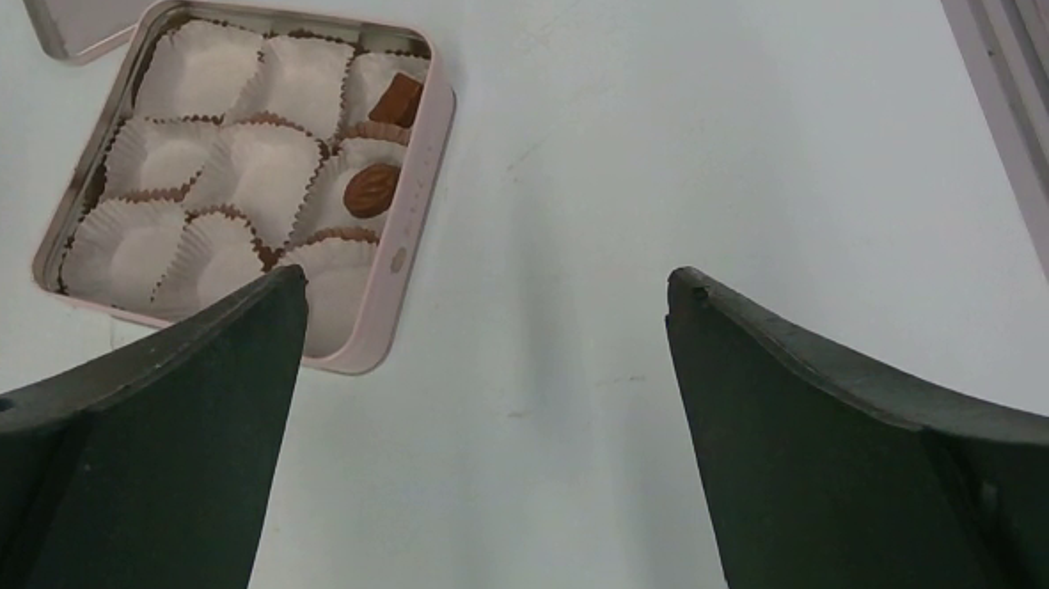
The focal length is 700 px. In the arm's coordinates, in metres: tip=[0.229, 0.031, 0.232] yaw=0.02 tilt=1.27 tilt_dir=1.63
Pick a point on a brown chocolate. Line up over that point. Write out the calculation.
Brown chocolate: pixel (368, 196)
Where the gripper would land: (551, 393)
Gap right in the image ≈ -0.093 m
Gap up in the image ≈ 0.102 m
Image right, in the arm's axes = (cos(yaw), sin(yaw)) = (cos(0.02), sin(0.02)) = (1.000, 0.020)
Image up, in the arm's axes = (-sin(yaw), cos(yaw)) = (-0.020, 1.000)
Move = gap right · image right + gap up · image up = -0.093 · (1.000, 0.020) + 0.102 · (-0.020, 1.000) = (-0.095, 0.100) m
New position = tip + move = (0.229, 0.031) + (-0.095, 0.100) = (0.134, 0.131) m
Length of the move = √((-0.095)² + 0.100²) = 0.138 m
Lined up before moving (within 0.02 m)? 0.138 ≥ 0.02, so no
